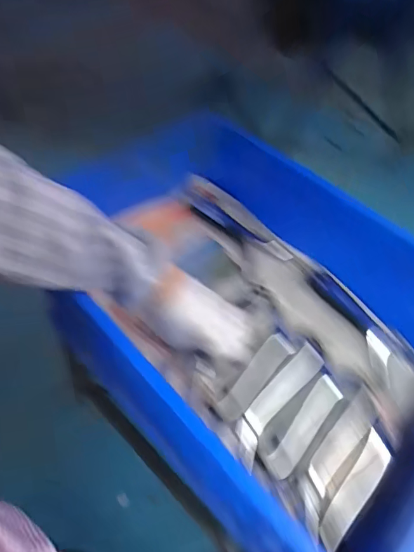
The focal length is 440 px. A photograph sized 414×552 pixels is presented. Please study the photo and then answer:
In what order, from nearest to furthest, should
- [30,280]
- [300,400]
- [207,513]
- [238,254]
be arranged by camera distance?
1. [30,280]
2. [300,400]
3. [238,254]
4. [207,513]

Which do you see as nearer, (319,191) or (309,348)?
(309,348)

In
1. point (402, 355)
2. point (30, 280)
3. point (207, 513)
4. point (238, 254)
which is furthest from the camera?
point (207, 513)

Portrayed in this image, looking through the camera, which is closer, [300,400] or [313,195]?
[300,400]

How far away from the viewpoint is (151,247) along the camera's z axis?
480 millimetres

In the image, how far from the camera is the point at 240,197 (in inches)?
29.41

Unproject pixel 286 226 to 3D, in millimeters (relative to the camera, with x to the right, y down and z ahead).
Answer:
(143, -89, 784)

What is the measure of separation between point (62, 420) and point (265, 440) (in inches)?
27.41

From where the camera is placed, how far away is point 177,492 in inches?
40.10

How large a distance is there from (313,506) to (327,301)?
28.9 centimetres

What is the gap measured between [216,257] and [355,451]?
0.32 metres

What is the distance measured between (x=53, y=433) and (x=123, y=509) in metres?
0.24

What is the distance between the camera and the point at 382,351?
59.6cm

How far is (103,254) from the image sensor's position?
407 millimetres

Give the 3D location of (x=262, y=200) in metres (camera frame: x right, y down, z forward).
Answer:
(0.096, -0.131, 0.756)

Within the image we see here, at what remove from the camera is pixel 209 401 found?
50.9cm

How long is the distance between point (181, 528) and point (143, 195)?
30.02 inches

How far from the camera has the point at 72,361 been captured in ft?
3.30

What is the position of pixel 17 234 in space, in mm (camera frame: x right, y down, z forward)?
(-164, -36, 378)

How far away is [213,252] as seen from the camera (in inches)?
26.37

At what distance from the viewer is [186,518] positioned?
1.00 m

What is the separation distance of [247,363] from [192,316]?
10.5 cm

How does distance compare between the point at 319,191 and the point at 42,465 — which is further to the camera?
the point at 42,465
